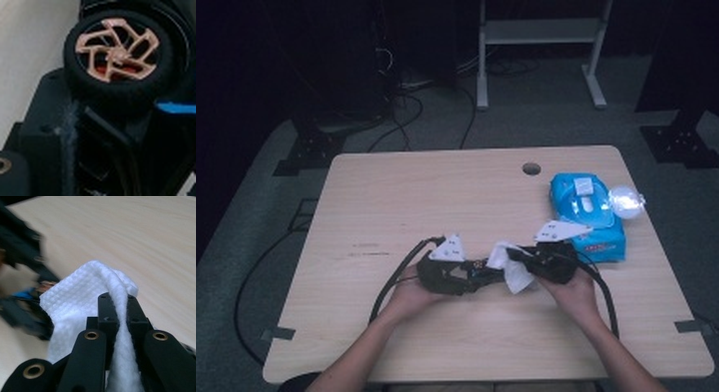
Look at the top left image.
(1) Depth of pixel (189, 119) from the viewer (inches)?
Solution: Depth: 3.1 in.
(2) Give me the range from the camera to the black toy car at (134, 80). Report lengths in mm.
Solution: Roughly 82 mm from the viewpoint.
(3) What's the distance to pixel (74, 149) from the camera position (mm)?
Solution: Around 79 mm.
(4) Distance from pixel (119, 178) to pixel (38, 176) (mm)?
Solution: About 19 mm.
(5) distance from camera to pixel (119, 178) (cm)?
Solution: About 8.5 cm.
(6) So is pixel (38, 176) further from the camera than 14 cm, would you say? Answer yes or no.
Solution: no
